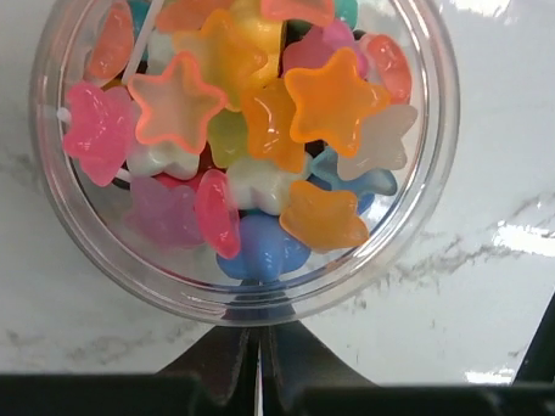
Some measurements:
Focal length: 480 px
Between point [352, 204] and point [7, 184], which is nearer the lens? point [352, 204]
Can you tell if point [282, 254] is more than 6.6 centimetres away from the camera? (yes/no) yes
Quick one: depth of point [236, 256] (cm)? 9 centimetres
What is the distance between point [7, 184] and point [236, 256], measured point to point (cm)? 10 centimetres
Estimate the distance from the camera to point [309, 284]. Measure in cm. 10 centimetres
Give me the range from the camera to point [331, 286]. Measure in cm. 10 centimetres
